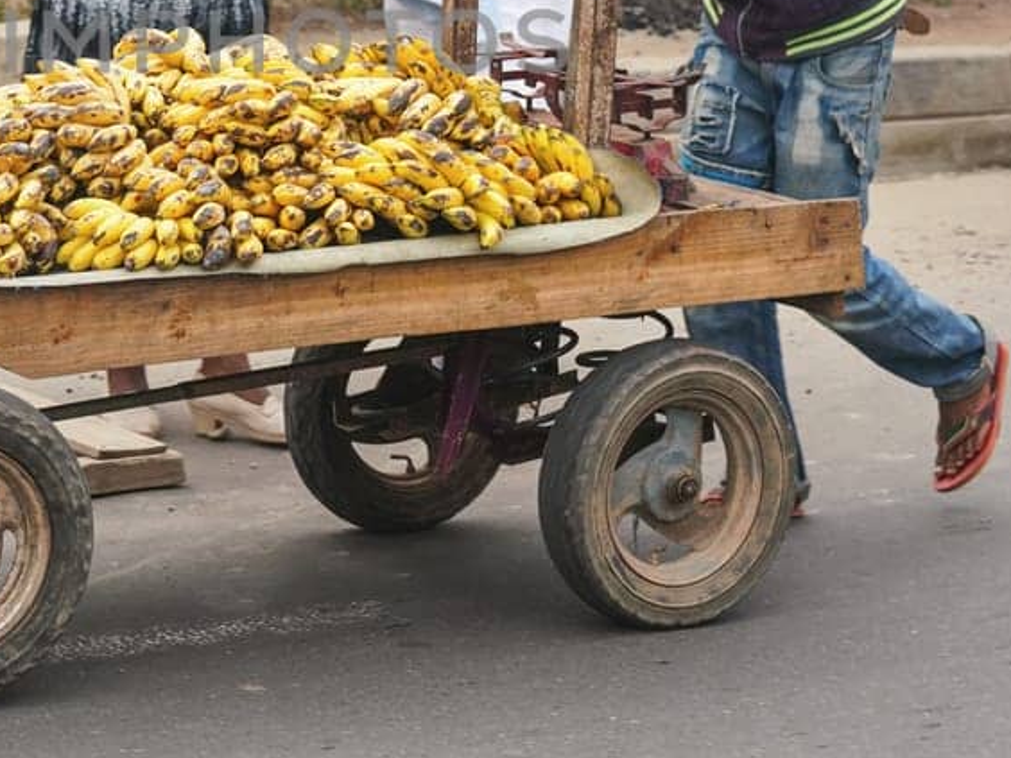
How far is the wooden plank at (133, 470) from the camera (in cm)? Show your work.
Opposite edges: (85, 479), (186, 467)
Physical size ≈ 20.9 cm
Size in pixels = √((186 − 85)² + (479 − 467)²) = 102 px
Focal length ≈ 2880 px
Depth = focal length × physical size / size in pixels = 2880 × 20.9 / 102 = 590.1 cm
